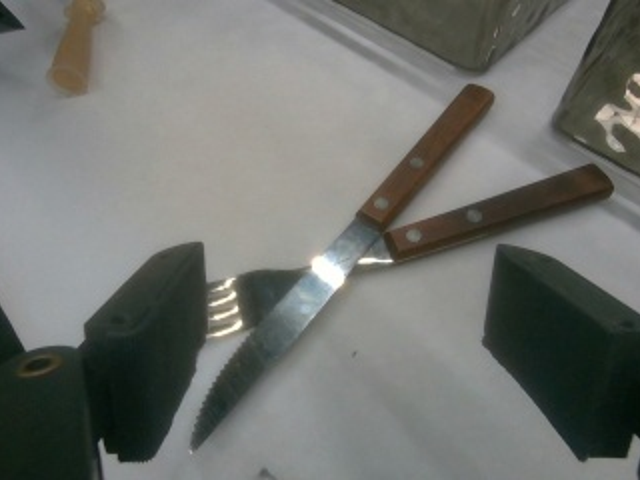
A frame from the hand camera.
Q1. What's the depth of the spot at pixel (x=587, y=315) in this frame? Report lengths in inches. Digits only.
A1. 2.8

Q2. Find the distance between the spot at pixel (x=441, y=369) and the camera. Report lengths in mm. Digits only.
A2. 161

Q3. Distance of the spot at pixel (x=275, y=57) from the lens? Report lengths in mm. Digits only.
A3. 252

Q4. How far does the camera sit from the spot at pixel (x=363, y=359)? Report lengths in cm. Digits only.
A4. 16.4

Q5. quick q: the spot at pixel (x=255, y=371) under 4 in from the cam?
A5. no

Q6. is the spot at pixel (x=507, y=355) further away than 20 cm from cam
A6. no

